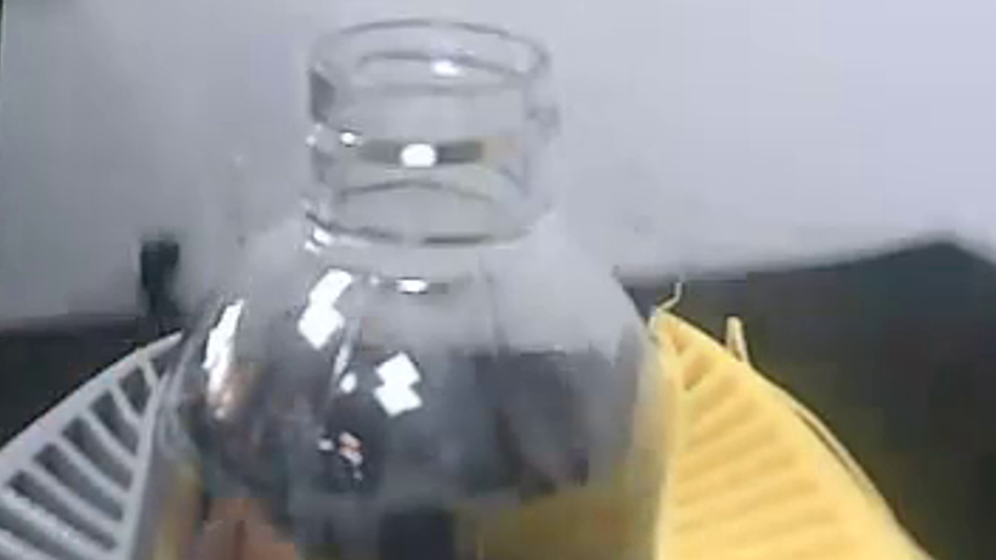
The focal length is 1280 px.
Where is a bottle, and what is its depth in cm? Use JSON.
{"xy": [414, 420], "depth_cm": 9.9}
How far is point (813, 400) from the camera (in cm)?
55.1
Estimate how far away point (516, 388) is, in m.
0.100
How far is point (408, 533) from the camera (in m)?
0.099
